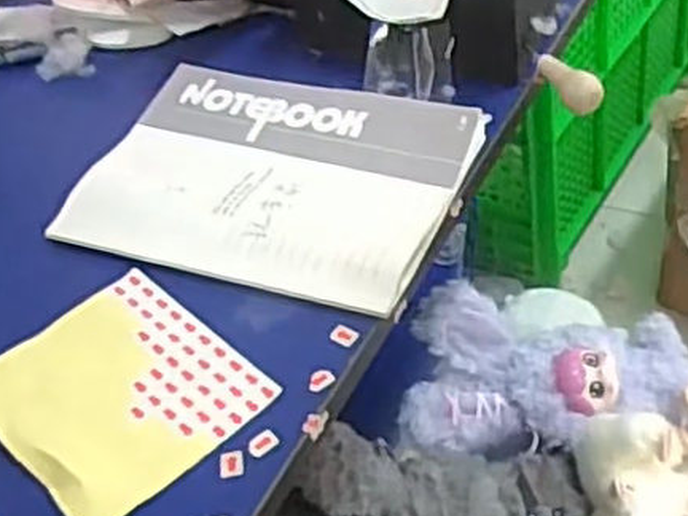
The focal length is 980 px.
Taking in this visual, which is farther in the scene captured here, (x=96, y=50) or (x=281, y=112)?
(x=96, y=50)

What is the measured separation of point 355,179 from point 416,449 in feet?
0.862

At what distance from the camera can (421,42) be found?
593 millimetres

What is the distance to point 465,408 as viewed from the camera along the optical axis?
28.69 inches

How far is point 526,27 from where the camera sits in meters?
0.569

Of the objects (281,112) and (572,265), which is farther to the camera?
(572,265)

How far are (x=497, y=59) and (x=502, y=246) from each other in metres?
0.588

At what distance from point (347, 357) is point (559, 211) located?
68.8 centimetres

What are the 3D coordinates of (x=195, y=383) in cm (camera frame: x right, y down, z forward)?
(-6.7, 5.7, 46.5)

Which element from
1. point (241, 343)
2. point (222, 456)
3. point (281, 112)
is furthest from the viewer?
point (281, 112)

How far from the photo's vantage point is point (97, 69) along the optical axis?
0.665 m

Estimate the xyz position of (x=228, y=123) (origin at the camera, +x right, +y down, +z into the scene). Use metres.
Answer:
(-0.066, -0.078, 0.581)

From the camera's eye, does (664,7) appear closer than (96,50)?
No

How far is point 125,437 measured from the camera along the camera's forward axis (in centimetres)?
44.9

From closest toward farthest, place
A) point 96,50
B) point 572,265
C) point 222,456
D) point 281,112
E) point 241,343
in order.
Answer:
point 222,456
point 241,343
point 281,112
point 96,50
point 572,265

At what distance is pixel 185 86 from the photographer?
605 millimetres

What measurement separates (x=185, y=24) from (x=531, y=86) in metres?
0.234

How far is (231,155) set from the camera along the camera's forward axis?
1.847 feet

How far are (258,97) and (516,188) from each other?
554 millimetres

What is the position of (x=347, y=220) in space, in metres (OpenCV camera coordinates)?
(0.003, -0.019, 0.509)

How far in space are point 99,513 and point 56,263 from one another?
19.7cm

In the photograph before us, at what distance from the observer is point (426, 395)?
2.377 ft

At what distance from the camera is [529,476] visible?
2.281 feet
